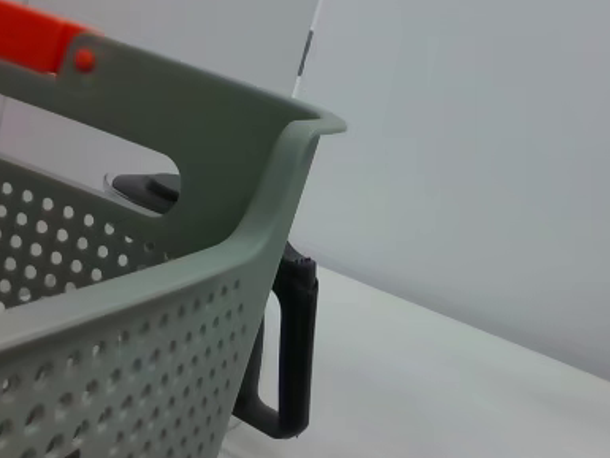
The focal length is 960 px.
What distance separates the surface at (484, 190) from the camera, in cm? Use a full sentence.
Measured from the camera, the surface at (484, 190) is 82.8 cm away.
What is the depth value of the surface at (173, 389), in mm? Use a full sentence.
The estimated depth of the surface at (173, 389) from the camera is 272 mm.
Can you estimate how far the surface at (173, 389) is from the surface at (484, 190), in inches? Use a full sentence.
The vector from the surface at (484, 190) to the surface at (173, 389) has a length of 23.4 in.
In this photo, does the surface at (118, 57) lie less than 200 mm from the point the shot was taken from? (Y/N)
N
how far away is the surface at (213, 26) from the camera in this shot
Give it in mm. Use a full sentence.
In this image, the depth of the surface at (213, 26) is roughly 893 mm.
